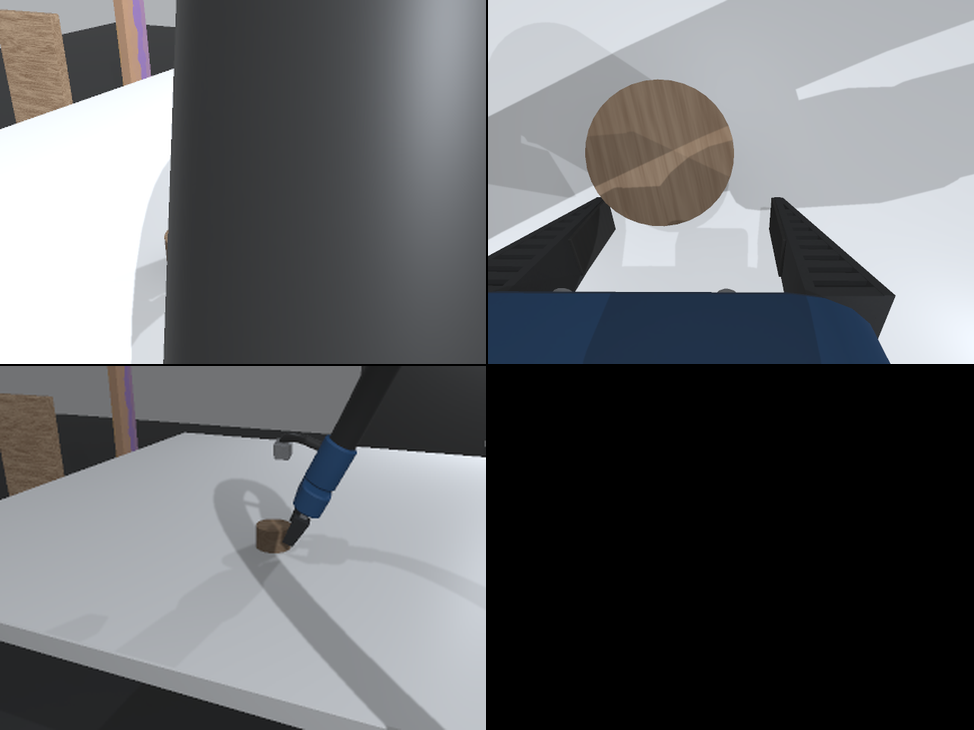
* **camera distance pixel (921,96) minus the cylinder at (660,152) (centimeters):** 4.3
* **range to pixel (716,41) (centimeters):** 13.0
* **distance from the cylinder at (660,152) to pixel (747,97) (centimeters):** 6.0
